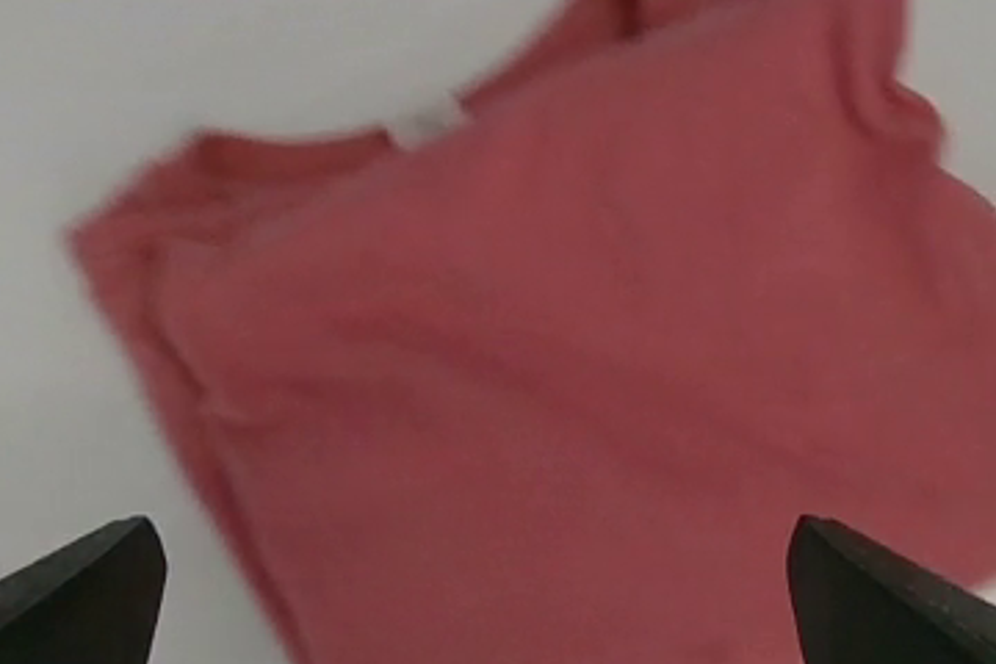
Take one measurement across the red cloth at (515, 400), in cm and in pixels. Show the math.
Actual size: about 27.3 cm
Edge pixels: (228, 541), (961, 182)
Size in pixels = sqrt((961 - 228)^2 + (541 - 182)^2) = 816 px
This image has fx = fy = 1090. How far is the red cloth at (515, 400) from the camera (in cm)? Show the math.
Distance from the camera = focal length * actual size / size in pixels = 1090 * 27.3 / 816 = 36.5 cm
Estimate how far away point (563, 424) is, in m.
0.347
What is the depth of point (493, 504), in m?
0.342
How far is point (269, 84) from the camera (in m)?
0.382
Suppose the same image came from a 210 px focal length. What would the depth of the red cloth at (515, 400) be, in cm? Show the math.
Distance from the camera = focal length * actual size / size in pixels = 210 * 27.3 / 816 = 7.0 cm
